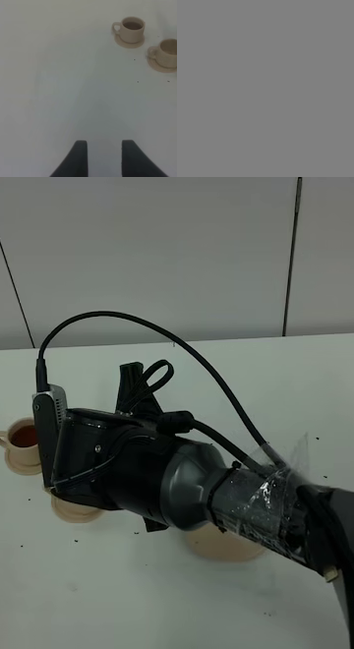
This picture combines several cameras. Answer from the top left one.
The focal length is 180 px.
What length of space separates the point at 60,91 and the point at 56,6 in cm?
18.2

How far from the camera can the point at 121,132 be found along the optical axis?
0.189 metres

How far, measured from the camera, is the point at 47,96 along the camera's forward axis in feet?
0.721

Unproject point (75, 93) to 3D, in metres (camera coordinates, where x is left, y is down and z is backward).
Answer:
(0.016, 0.006, -0.219)

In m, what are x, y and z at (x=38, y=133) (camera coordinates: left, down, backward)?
(0.051, 0.047, -0.195)

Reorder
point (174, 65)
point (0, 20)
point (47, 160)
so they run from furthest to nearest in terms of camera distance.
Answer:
point (0, 20)
point (174, 65)
point (47, 160)

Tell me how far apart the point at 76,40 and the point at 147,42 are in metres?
0.104

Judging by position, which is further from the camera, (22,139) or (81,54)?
(81,54)

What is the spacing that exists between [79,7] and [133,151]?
0.284 meters

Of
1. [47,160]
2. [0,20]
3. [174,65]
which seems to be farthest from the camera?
[0,20]

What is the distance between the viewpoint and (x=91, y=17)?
297mm

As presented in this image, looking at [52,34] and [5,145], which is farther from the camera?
[52,34]

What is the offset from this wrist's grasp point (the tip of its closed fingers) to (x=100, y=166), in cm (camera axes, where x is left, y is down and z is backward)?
(0.0, 3.8, -5.5)

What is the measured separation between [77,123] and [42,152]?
43mm

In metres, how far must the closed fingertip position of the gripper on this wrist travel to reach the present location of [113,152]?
0.068

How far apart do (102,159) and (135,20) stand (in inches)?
7.39

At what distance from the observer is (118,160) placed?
0.574 feet

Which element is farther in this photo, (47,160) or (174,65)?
(174,65)

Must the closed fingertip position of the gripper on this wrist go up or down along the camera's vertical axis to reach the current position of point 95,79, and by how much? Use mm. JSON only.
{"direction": "up", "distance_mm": 45}

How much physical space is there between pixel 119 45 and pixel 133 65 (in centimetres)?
4.1

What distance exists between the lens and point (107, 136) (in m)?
0.188

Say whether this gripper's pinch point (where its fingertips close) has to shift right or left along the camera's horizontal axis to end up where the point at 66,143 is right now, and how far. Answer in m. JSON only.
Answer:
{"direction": "left", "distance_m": 0.033}

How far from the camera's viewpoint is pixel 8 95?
0.225 metres

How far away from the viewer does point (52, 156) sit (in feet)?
0.597

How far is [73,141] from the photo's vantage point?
0.188m

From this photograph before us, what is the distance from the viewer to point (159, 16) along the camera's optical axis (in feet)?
0.944

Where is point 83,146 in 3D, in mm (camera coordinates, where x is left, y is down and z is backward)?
(3, 32, -102)
